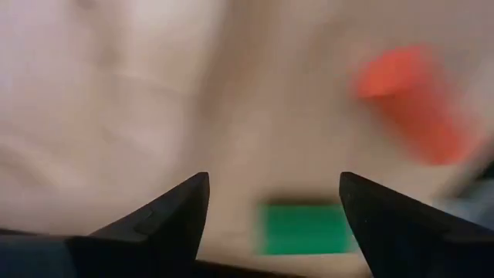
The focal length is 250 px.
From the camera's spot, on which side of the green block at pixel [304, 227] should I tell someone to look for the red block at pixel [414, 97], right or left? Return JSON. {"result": "right"}
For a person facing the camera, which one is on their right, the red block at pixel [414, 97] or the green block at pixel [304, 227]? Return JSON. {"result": "the green block"}
